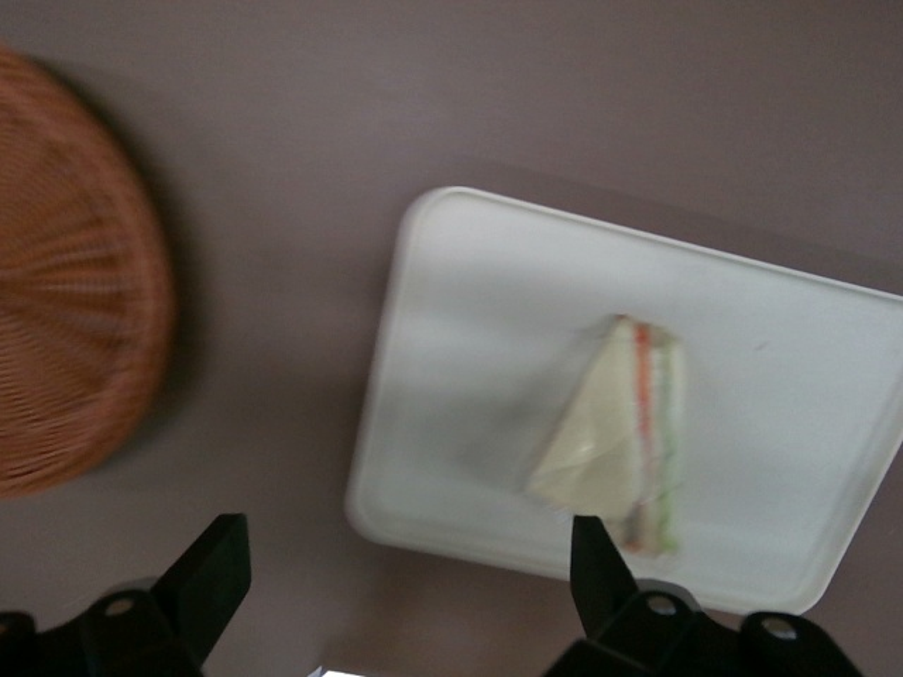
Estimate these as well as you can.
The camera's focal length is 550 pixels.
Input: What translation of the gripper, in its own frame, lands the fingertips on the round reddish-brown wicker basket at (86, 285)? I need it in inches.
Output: 9 inches to the left, then 2 inches up, then 8 inches forward
